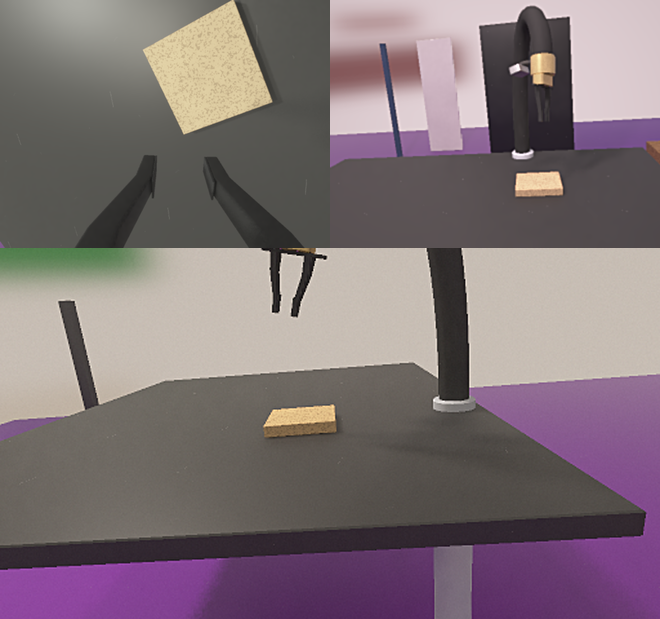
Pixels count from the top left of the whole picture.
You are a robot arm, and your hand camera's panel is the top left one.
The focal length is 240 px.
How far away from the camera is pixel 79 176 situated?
0.49 metres

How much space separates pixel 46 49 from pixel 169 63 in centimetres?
22.8

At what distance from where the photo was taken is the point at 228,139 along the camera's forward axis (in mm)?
383

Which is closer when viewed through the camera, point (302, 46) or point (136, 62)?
point (302, 46)

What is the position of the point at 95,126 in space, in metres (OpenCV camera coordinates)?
(-0.130, 0.004, 0.440)

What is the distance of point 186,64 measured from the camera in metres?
0.34

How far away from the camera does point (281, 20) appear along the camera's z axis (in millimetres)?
308

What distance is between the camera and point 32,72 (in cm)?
43.4

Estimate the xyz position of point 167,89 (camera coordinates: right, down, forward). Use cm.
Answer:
(0.4, -5.3, 35.6)

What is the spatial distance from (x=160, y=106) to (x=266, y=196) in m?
0.24

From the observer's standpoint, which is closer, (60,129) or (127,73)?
(127,73)

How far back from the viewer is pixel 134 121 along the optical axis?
41.5 cm

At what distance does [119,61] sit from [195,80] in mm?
132

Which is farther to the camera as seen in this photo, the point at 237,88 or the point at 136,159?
the point at 136,159

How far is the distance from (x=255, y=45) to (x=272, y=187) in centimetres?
23.0

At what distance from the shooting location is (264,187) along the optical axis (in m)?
0.40

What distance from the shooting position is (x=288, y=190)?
1.268 feet

